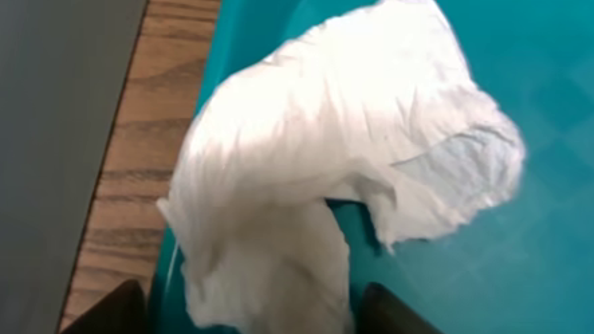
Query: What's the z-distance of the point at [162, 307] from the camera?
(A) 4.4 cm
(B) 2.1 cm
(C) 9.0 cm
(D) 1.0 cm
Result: (C) 9.0 cm
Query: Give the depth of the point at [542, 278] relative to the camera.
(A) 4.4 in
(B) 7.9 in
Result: (A) 4.4 in
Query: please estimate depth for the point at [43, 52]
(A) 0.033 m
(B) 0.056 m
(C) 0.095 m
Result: (C) 0.095 m
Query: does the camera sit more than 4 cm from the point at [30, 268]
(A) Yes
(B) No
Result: (A) Yes
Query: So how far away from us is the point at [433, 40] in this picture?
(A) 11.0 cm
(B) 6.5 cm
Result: (A) 11.0 cm
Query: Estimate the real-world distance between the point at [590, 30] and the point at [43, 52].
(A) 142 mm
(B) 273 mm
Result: (A) 142 mm
